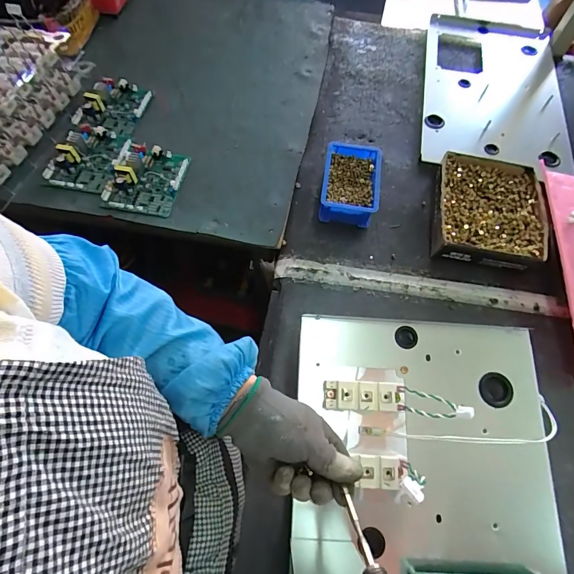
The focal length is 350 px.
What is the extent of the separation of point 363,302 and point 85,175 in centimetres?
58.8

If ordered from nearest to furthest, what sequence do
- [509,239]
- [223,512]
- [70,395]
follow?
[70,395], [223,512], [509,239]

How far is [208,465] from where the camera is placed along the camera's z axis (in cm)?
35.1

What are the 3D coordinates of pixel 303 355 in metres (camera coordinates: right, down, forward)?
(0.022, 0.089, 0.456)

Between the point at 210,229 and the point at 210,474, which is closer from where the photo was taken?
the point at 210,474

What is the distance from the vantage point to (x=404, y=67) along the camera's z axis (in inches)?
34.90

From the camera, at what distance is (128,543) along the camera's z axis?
191 mm

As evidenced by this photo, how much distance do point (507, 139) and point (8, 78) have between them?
3.435 feet

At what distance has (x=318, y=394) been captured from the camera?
440mm

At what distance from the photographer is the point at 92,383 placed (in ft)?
0.662

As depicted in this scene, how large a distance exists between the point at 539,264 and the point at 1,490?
70.4 cm

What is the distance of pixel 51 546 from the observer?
0.160 meters

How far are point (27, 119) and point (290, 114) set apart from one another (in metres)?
0.553

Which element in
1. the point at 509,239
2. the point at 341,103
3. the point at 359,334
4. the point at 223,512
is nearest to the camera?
the point at 223,512

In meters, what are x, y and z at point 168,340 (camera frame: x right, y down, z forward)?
(-0.111, 0.051, 0.333)

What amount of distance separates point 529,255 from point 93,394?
0.650 meters

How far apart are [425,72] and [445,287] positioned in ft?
1.881

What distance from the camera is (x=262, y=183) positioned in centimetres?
69.6

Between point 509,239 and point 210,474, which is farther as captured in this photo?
point 509,239

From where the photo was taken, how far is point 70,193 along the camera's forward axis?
68.3cm

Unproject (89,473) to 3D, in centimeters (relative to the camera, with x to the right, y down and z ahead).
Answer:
(-10.3, 9.7, 18.4)

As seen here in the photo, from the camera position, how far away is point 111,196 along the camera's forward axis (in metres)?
0.669
